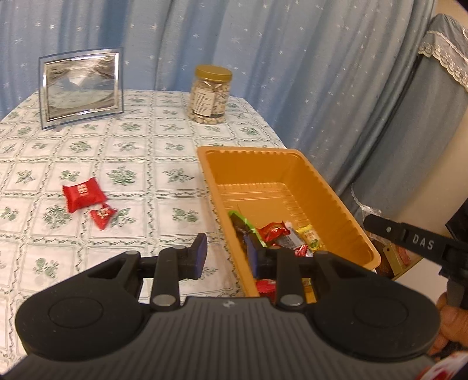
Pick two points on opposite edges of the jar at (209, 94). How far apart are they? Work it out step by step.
Real span ~ 9.6 cm
Edges: (190, 91), (228, 98)
Span in the image = sqrt((228 - 190)**2 + (98 - 91)**2) = 39 px
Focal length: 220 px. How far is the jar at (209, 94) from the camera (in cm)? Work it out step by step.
Distance from the camera = focal length * real span / span in the image = 220 * 9.6 / 39 = 54.2 cm
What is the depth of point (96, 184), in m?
0.300
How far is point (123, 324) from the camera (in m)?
0.046
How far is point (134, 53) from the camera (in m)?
0.561
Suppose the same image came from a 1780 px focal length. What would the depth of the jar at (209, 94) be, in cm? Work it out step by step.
Distance from the camera = focal length * real span / span in the image = 1780 * 9.6 / 39 = 438.2 cm
